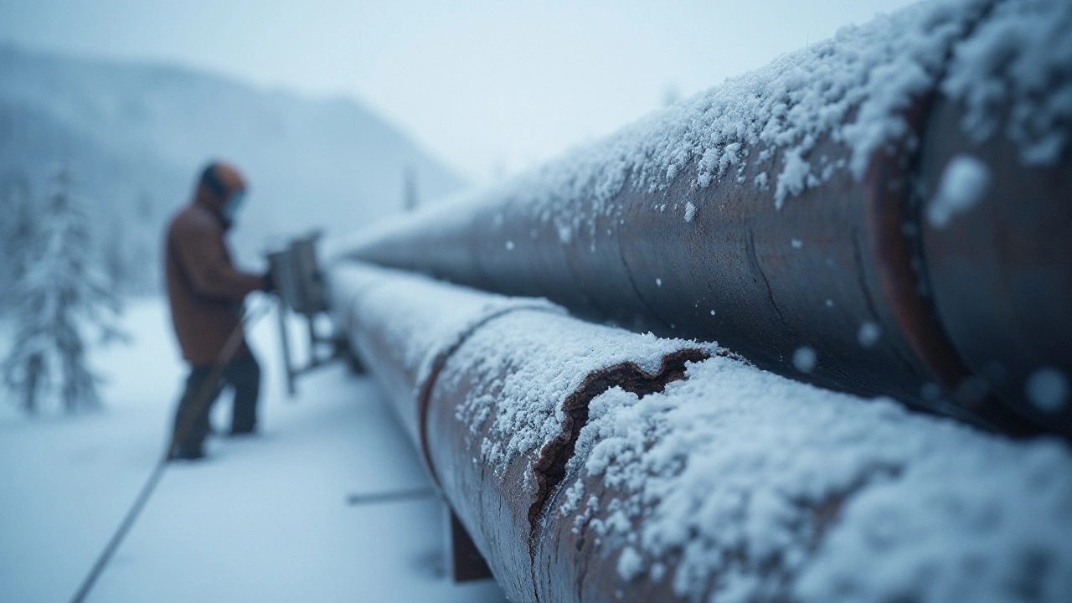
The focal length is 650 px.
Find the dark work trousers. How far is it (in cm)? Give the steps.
Location: (242, 405)
Edges: (178, 446), (257, 363)
Size in the image = √((257 - 178)² + (446 - 363)²) = 115 px
Physical size ≈ 69.9 cm
Depth = focal length × physical size / size in the image = 650 × 69.9 / 115 = 395.1 cm
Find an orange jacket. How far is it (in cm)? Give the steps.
Location: (203, 281)
Edges: (198, 187), (211, 363)
Size in the image = √((211 - 198)² + (363 - 187)²) = 176 px
Physical size ≈ 102.7 cm
Depth = focal length × physical size / size in the image = 650 × 102.7 / 176 = 379.3 cm
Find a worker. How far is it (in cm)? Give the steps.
Location: (209, 310)
Edges: (203, 456), (209, 164)
Size in the image = √((209 - 203)² + (456 - 164)²) = 292 px
Physical size ≈ 171.0 cm
Depth = focal length × physical size / size in the image = 650 × 171.0 / 292 = 380.7 cm
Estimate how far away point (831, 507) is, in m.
1.037
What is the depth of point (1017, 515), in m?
0.967
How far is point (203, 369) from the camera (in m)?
3.873
